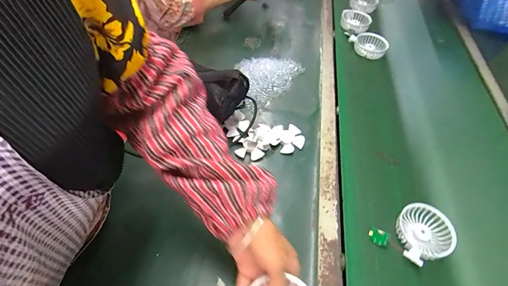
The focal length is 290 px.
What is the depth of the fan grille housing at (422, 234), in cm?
48.8
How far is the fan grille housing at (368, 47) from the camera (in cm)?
81.1
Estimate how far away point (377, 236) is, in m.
0.490
